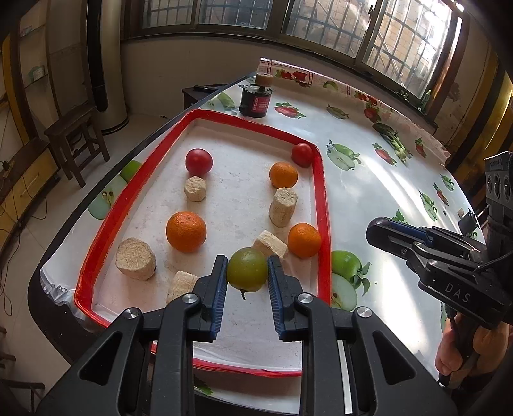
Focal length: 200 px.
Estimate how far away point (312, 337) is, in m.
0.056
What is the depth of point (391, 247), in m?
0.120
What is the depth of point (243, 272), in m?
0.111
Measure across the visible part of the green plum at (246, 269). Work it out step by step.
True span ≈ 2.8 cm
Opposite edges: (246, 247), (248, 292)
Span in the image = √((248 − 246)² + (292 − 247)²) = 45 px
